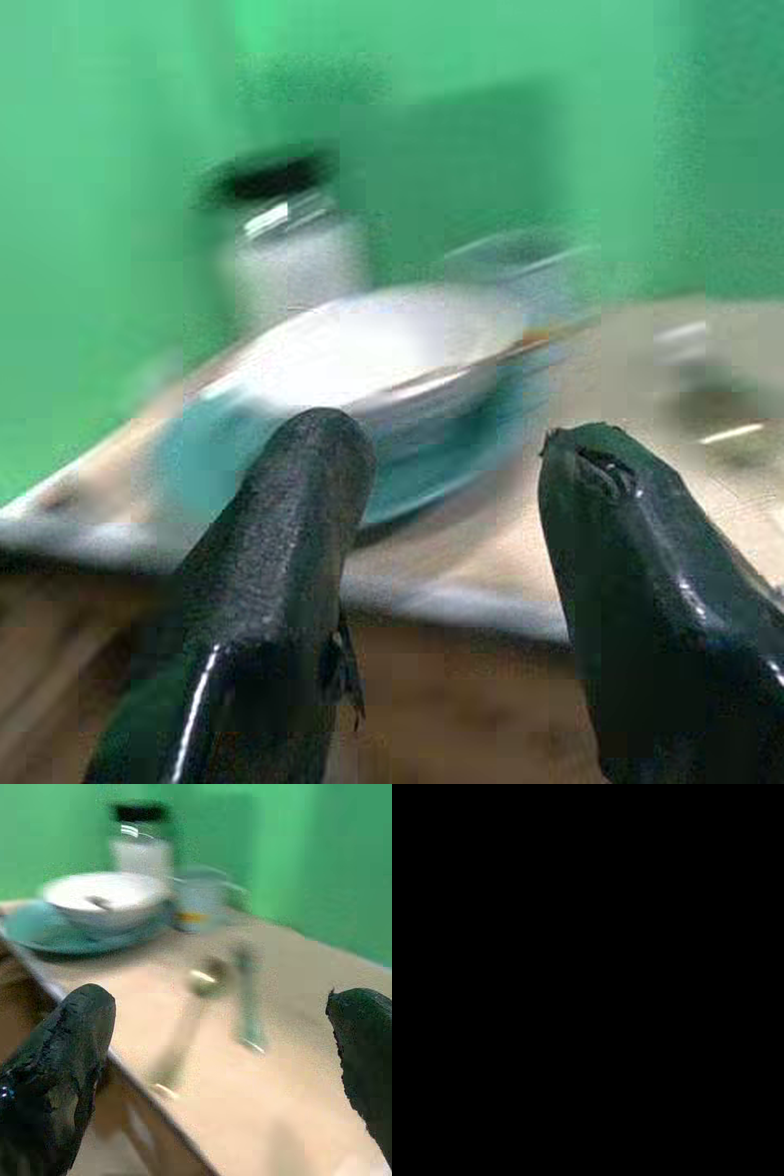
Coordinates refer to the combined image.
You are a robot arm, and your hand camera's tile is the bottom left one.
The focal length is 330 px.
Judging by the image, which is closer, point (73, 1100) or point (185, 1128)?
point (73, 1100)

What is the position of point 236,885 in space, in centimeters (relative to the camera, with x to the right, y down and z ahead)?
(6.5, -15.1, 52.5)

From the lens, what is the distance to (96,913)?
38.1cm

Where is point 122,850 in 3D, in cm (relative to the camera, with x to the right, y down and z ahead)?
(-12.7, -22.7, 57.3)

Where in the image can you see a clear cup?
(202, 897)

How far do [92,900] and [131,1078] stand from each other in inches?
12.38

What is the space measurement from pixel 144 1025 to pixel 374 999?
9.66 inches

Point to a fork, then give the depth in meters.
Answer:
[248,1001], 0.336 meters

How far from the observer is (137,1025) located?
0.306m

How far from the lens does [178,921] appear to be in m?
0.466

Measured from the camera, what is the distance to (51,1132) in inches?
2.50

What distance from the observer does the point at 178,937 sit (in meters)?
0.451

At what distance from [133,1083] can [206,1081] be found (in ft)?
0.188

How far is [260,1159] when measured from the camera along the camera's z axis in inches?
8.04

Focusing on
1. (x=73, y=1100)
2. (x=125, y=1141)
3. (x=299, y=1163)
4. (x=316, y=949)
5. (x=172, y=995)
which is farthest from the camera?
(x=125, y=1141)

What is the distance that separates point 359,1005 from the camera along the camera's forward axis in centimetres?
8.5

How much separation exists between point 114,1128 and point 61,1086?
3.044ft

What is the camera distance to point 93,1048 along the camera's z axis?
0.267 ft

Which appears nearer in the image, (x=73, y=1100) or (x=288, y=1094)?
(x=73, y=1100)
